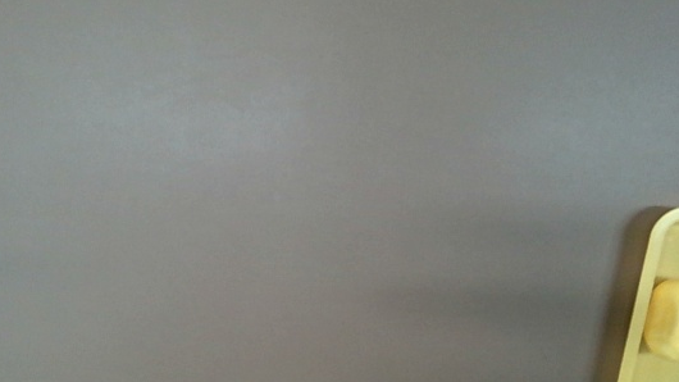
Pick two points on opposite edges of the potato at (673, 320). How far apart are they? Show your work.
True size ~ 8.9 cm
Edges: (673, 280), (673, 359)
Size in the image = 359 - 280 = 79 px
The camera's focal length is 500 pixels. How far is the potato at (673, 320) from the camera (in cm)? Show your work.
Distance = focal length * true size / size in the image = 500 * 8.9 / 79 = 56.3 cm
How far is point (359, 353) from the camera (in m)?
0.636
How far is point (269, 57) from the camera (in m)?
0.591
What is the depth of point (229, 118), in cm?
60.9
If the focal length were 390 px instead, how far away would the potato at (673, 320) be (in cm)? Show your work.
Distance = focal length * true size / size in the image = 390 * 8.9 / 79 = 43.9 cm
